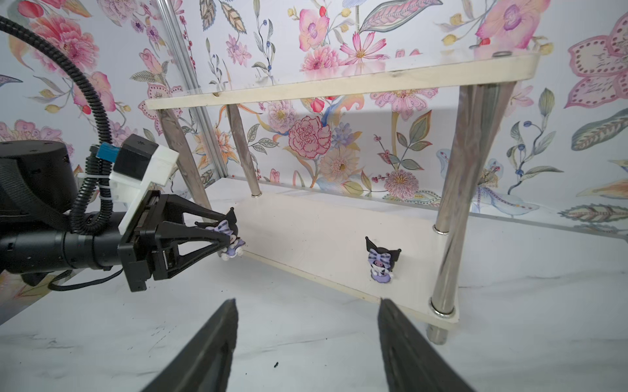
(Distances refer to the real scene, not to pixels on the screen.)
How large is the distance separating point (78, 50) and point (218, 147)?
0.456 meters

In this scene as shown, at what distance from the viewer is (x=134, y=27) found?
0.655m

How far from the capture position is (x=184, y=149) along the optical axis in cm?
42.4

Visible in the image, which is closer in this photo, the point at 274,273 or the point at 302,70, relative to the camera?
the point at 274,273

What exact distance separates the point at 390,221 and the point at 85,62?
0.852m

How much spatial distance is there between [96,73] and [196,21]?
322 mm

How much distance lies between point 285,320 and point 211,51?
780 mm

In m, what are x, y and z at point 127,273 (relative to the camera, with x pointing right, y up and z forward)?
(-0.180, -0.085, 0.221)

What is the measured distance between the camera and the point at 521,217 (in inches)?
20.53

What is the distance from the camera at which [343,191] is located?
0.735 m

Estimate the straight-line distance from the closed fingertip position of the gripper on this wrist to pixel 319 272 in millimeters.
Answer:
298

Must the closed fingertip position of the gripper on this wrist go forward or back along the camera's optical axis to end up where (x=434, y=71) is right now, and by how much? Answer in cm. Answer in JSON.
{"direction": "forward", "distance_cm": 7.9}

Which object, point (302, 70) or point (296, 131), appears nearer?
point (302, 70)

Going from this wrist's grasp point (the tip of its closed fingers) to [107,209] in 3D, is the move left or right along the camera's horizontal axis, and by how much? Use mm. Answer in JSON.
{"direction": "left", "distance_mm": 207}

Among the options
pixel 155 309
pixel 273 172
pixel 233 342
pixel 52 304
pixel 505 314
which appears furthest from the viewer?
pixel 273 172

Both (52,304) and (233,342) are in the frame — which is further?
(52,304)

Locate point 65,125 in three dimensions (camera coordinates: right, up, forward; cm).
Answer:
(-61.5, 14.1, 56.1)

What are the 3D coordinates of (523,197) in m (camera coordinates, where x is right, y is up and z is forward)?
(0.512, -0.029, 0.515)

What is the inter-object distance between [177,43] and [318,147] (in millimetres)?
582

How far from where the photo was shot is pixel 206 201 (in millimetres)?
477

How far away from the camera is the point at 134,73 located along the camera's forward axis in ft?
2.202

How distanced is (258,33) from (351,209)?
536 millimetres

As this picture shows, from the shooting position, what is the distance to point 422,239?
1.331 ft

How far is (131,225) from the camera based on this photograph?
227mm

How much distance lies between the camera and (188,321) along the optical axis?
0.410 meters

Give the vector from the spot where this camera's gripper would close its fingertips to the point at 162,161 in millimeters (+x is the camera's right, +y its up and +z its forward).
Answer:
(-138, 71, 119)

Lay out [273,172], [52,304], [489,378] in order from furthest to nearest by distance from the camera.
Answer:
1. [273,172]
2. [52,304]
3. [489,378]
